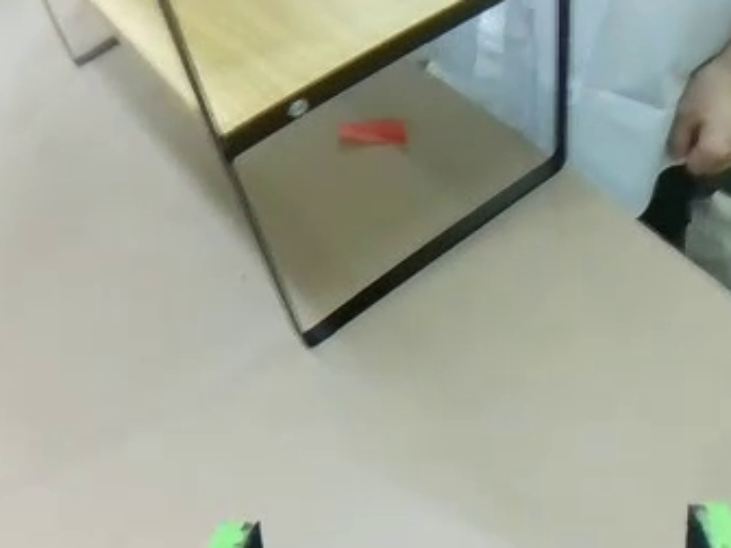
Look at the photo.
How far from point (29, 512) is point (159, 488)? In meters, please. 0.086 meters
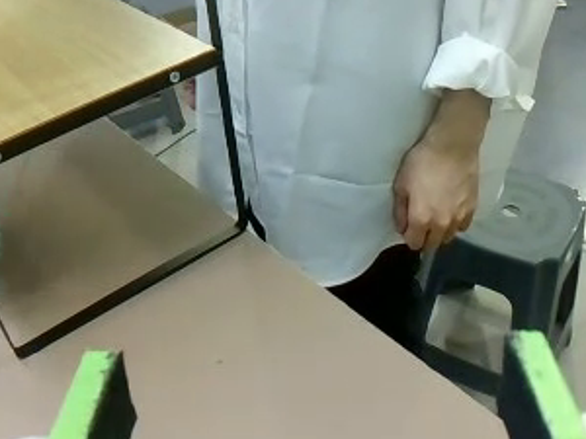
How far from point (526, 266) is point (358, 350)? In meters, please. 0.748 meters
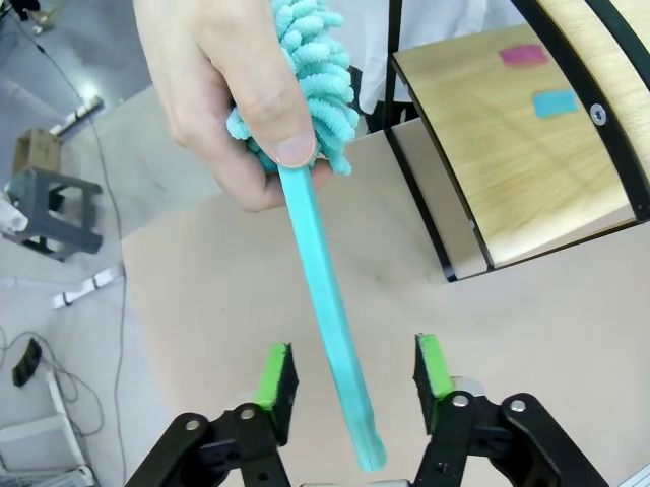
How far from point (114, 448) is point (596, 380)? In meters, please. 1.787 meters
